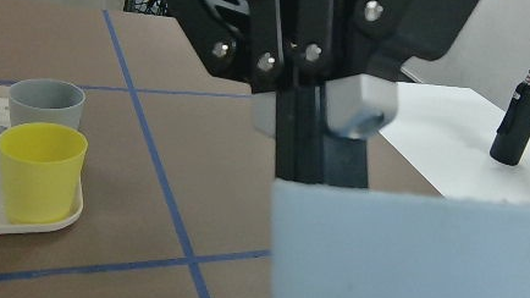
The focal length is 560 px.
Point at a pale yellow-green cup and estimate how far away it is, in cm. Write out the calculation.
Location: (45, 149)
Edges: (42, 122), (42, 222)
Size in pixels = 222 − 122 = 100 px
Actual size ≈ 9.9 cm
Distance = focal length × actual size ÷ size in pixels = 560 × 9.9 ÷ 100 = 55.4 cm
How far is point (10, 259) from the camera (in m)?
0.508
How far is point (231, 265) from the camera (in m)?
0.582
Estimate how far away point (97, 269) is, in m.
0.526
